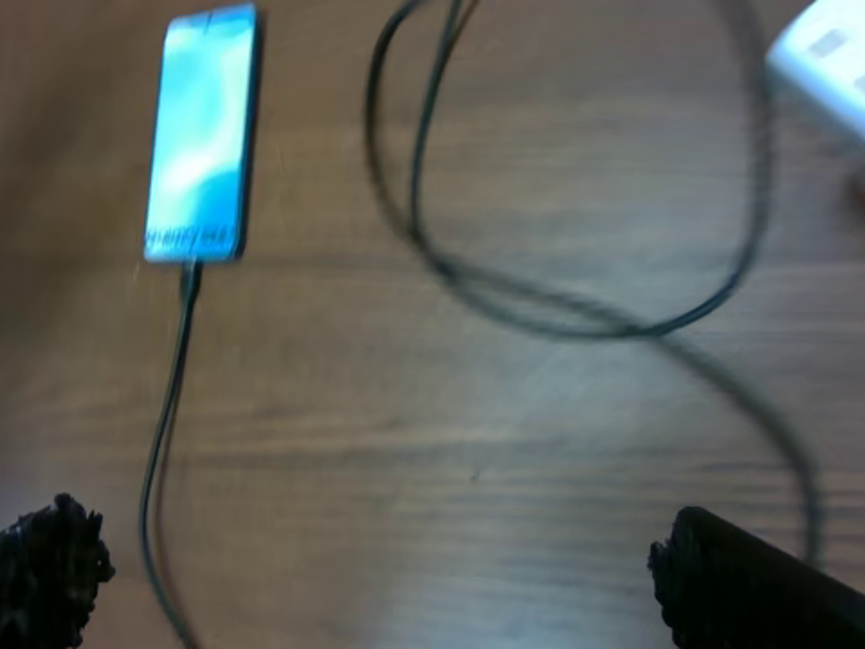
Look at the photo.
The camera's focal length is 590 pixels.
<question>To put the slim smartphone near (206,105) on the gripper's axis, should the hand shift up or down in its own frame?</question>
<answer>You'd move up.</answer>
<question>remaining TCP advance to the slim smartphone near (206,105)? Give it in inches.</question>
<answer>12.5 in or so.</answer>
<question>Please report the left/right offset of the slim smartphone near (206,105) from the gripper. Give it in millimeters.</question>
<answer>My estimate is 117 mm to the left.</answer>
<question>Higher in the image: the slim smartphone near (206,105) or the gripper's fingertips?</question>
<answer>The slim smartphone near (206,105) is higher in the image.</answer>
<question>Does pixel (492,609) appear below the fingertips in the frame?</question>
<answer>Yes.</answer>
